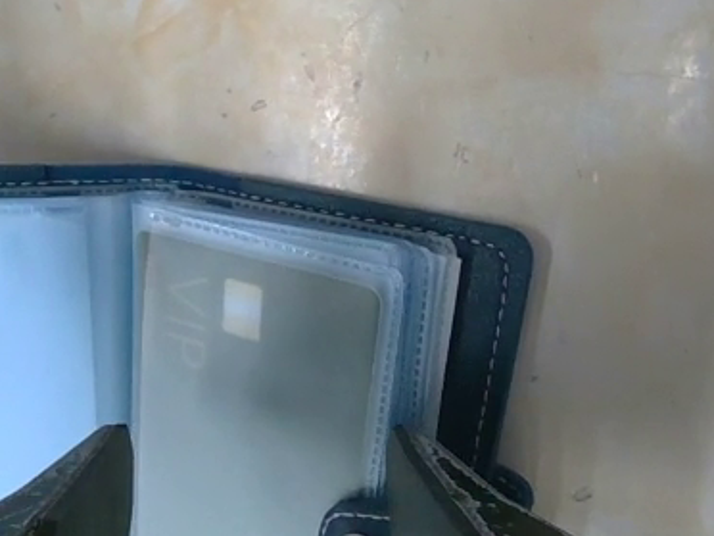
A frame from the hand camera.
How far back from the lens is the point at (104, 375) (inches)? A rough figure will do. 7
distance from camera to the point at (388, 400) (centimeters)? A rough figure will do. 15
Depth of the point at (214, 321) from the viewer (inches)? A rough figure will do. 6
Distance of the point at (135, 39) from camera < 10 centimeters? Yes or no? No
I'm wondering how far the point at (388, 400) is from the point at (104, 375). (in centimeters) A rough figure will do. 6
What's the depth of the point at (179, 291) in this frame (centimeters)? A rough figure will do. 16
